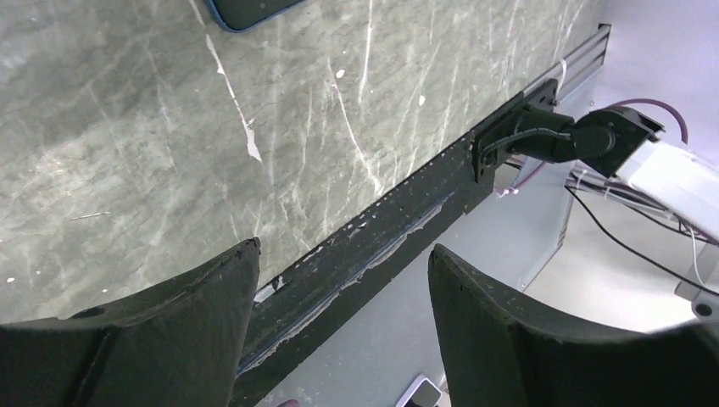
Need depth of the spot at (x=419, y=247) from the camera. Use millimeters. approx. 448 mm
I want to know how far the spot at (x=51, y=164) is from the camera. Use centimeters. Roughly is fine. approx. 18 cm
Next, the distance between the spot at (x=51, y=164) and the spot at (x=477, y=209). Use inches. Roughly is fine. approx. 19 in
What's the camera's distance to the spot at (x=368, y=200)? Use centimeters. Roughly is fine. approx. 36 cm
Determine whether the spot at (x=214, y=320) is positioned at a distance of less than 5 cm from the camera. no
